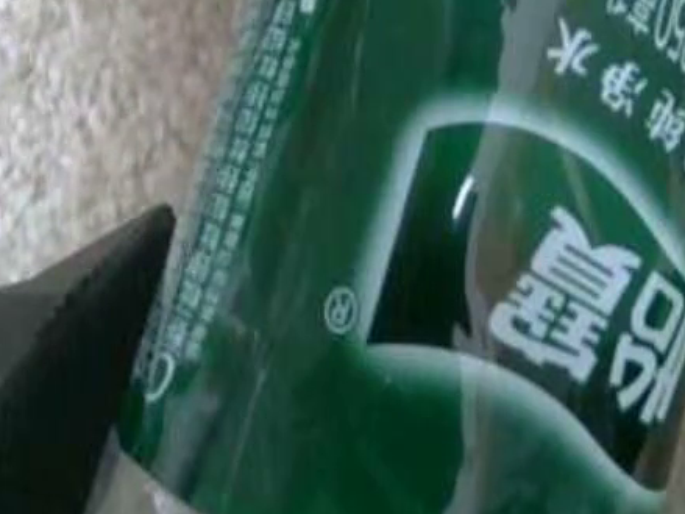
> How far does the point at [521, 216] lie from the point of view of this shot? In centimeters, please. Format: JSON
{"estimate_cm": 8.7}
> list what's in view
green-labelled bottle, dark gripper tip, speckled grey surface
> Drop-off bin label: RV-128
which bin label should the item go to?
It should go to the bin labelled RV-128.
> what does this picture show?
A close-up of a clear plastic bottle with a green label and white Chinese characters, with a dark gripper tip at the left and a speckled greyish surface behind.
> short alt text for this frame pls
Close-up of a green-labelled water bottle
> What's the distance to the green bottle near [472, 222] from the camera position? In centimeters, please. Format: JSON
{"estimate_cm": 8.7}
> Could you tell me how far apart the point at [495, 503] and the green bottle near [472, 222] really are? In centimeters, please. Format: JSON
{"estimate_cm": 2.4}
